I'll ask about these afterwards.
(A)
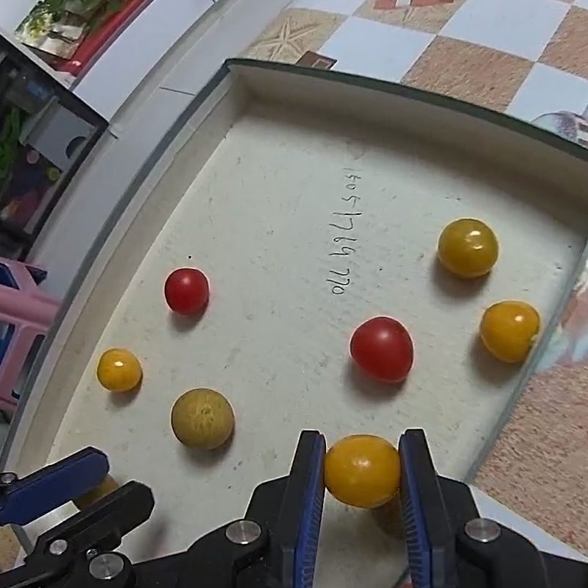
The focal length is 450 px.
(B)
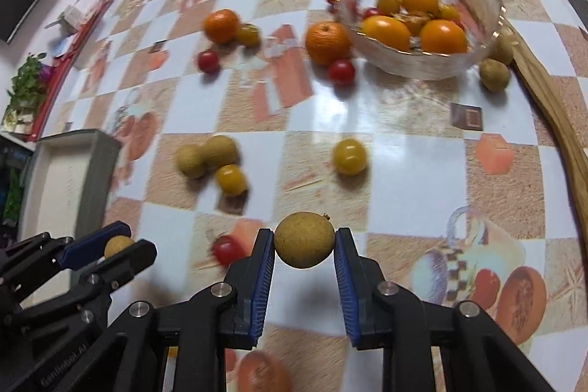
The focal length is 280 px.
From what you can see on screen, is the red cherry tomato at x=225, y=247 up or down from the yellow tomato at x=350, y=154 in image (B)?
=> down
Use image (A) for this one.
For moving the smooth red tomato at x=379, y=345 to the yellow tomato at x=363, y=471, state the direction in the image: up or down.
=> down
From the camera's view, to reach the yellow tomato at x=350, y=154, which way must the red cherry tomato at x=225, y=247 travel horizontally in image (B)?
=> right
